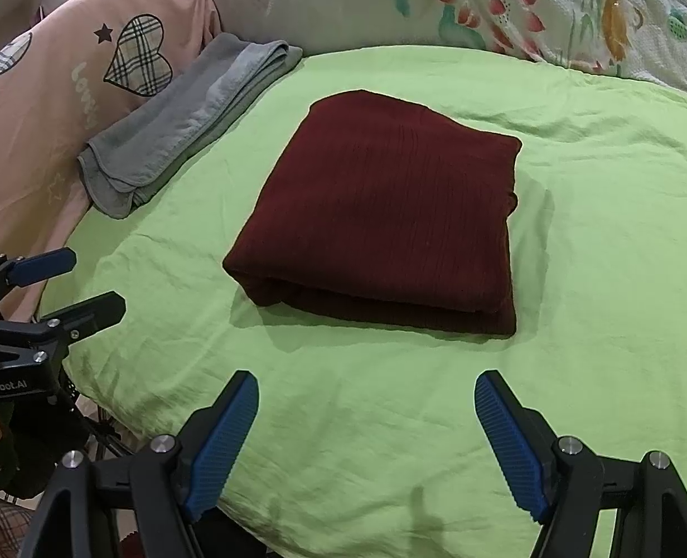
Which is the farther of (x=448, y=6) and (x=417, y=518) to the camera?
(x=448, y=6)

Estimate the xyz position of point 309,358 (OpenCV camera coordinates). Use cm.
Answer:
(-2.6, 6.0, 25.4)

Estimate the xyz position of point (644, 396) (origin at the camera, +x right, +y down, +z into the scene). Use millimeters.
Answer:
(201, 79, 152)

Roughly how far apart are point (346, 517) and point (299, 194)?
0.243 meters

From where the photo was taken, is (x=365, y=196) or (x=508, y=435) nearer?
(x=508, y=435)

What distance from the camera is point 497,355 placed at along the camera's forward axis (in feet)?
0.713

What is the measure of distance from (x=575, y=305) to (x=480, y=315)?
8.0 cm

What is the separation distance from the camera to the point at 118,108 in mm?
551

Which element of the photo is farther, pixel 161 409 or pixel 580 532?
pixel 161 409

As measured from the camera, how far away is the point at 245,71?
56.5 cm

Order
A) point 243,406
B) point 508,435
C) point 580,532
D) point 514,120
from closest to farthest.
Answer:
point 580,532, point 508,435, point 243,406, point 514,120

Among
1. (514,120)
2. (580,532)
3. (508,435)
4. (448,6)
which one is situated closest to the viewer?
(580,532)

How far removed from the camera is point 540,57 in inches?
16.97

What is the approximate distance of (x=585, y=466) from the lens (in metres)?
0.058

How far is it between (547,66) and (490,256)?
1.545ft

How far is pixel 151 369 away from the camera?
284mm

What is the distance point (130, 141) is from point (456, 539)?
77.9 centimetres

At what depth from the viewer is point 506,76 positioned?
0.427m

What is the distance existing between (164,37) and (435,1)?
1.938 feet

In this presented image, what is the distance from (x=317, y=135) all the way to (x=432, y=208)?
14.7 cm

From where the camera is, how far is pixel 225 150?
515 millimetres

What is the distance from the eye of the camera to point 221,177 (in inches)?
18.21

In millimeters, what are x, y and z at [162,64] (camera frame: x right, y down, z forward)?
(-428, -495, 595)
